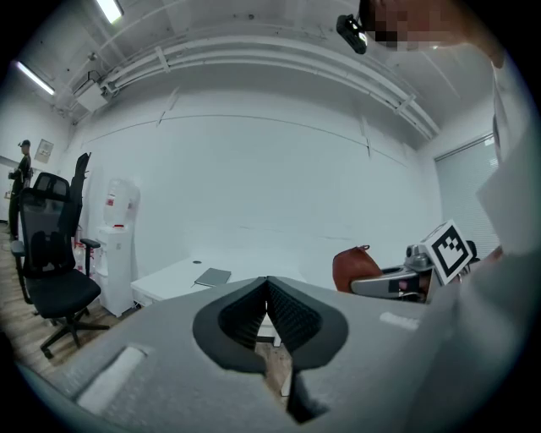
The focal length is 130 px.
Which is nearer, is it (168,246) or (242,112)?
(168,246)

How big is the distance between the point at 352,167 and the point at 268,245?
1149 mm

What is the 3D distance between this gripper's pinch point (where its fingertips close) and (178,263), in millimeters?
931

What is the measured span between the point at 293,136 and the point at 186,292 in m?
1.437

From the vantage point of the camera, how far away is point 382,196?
3.780 ft

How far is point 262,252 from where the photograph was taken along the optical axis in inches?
39.21

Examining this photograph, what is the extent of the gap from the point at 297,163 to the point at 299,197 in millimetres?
320

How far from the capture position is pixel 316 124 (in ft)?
3.850

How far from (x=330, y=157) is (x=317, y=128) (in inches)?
14.80

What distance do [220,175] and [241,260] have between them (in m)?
0.741

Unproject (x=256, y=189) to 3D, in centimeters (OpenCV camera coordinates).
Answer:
(-10.9, -21.8, 104.6)

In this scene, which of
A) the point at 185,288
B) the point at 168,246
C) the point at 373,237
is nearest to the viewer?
the point at 185,288

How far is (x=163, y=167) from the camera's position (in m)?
1.002

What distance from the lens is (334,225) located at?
1.066 metres

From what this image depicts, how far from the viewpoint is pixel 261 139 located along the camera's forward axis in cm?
109.9

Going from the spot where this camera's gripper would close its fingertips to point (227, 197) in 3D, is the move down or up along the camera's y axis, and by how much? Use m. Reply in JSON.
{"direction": "up", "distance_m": 0.199}

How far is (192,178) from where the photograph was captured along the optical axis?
101.3 centimetres

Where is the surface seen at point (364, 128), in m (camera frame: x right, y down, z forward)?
(1.241, -1.137, 1.242)

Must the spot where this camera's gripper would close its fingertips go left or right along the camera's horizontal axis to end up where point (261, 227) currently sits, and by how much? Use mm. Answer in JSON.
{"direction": "left", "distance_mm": 73}

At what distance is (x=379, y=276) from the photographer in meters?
0.151

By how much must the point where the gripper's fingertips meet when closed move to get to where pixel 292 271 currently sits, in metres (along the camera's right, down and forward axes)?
(0.173, 0.400, 0.862)

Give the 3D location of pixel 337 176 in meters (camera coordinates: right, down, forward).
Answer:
(0.658, -0.375, 1.121)

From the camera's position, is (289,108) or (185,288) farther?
(289,108)

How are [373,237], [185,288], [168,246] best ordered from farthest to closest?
1. [373,237]
2. [168,246]
3. [185,288]

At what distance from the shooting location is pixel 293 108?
1177 millimetres

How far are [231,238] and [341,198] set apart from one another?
105.1 cm
